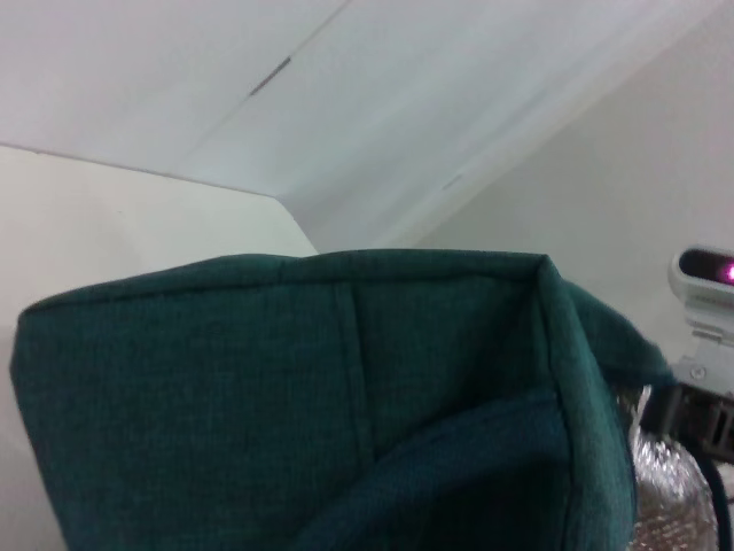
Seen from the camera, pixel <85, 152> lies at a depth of 20 in.
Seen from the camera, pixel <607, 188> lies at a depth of 60 in.
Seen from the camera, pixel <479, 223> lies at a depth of 64 in.
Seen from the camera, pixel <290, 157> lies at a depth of 29 in.
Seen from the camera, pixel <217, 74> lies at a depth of 20 in.
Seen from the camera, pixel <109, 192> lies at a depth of 20 in.
